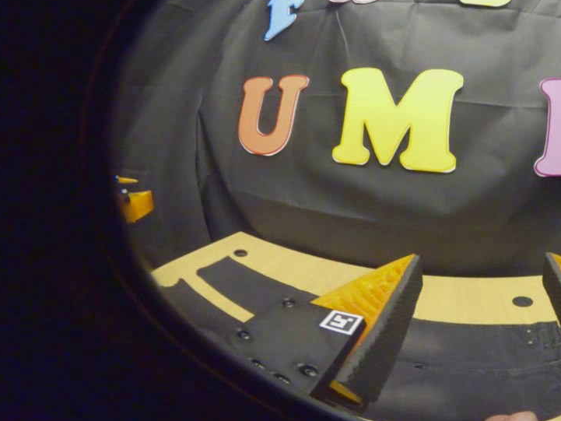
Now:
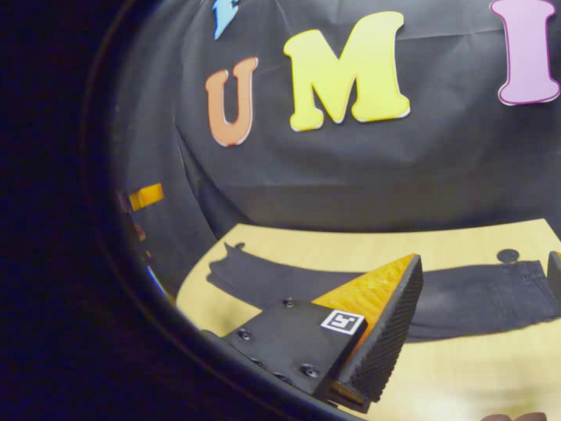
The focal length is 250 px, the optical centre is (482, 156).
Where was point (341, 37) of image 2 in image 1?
[401, 84]
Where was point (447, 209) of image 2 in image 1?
[466, 260]
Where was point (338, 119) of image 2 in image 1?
[384, 161]
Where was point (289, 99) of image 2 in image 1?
[337, 130]
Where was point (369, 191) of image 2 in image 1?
[396, 233]
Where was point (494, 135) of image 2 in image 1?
[523, 199]
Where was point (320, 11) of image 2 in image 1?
[384, 51]
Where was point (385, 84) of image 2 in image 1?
[437, 140]
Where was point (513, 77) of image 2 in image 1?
[548, 152]
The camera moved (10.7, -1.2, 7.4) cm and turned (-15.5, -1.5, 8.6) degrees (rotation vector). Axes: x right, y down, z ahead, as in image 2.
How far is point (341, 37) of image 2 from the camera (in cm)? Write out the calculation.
Match in image 1: (401, 84)
Lens distortion: too large to triangulate
Depth ≈ 48.7 cm
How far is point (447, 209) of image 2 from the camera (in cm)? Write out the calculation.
Match in image 1: (466, 260)
Lens distortion: too large to triangulate
Depth ≈ 66.5 cm
